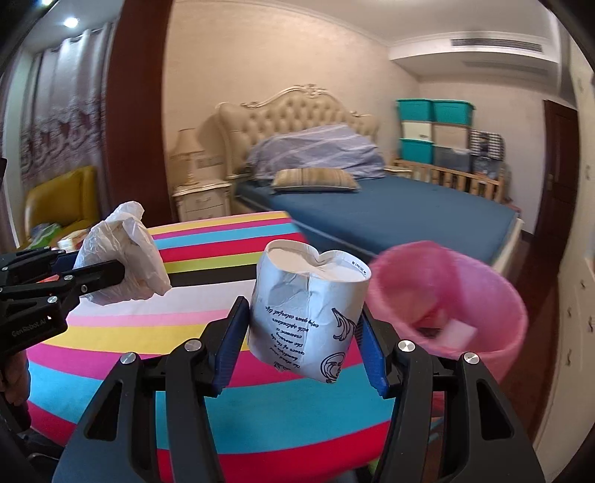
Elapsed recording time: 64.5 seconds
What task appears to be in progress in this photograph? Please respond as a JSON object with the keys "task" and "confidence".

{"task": "clearing discarded items from a table into a bin", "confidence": "medium"}

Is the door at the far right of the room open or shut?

It appears shut.

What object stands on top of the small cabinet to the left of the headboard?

A table lamp

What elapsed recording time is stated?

The stated elapsed recording time is 64.5 seconds.

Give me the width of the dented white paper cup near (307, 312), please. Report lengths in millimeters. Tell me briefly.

Maybe 49 mm.

